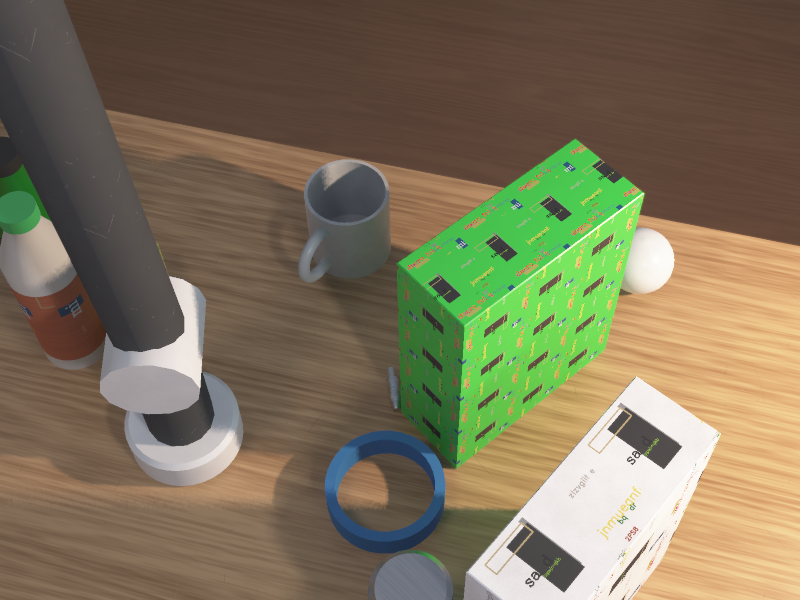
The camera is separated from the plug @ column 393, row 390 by 0.930 m.
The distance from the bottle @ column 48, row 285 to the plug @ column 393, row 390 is 0.281 m.
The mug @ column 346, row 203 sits 1.026 m from the camera.
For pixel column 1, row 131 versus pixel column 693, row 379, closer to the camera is pixel column 693, row 379.
